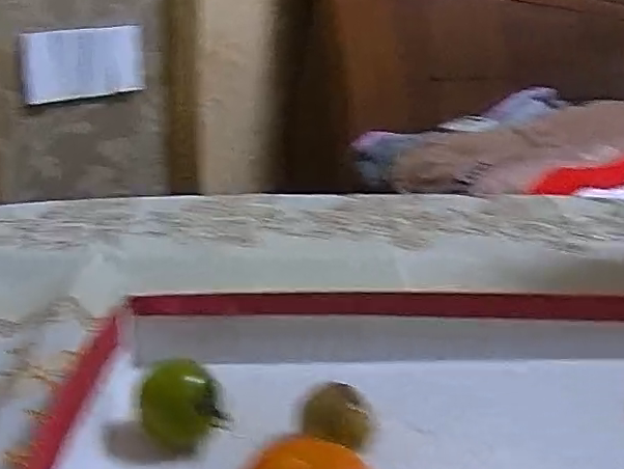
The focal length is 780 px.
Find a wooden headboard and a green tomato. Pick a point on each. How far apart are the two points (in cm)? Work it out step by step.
Wooden headboard: at (410, 24), depth ≈ 133.4 cm
Green tomato: at (180, 408), depth ≈ 28.2 cm
Difference across the image ≈ 62.5 cm
Depth difference = 133.4 - 28.2 = 105.2 cm
Distance = √(difference across the image² + depth difference²) = √(62.5² + 105.2²) = 122.4 cm
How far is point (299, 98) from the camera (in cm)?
125.9
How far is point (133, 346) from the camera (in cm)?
34.6
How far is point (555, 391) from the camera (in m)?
0.35
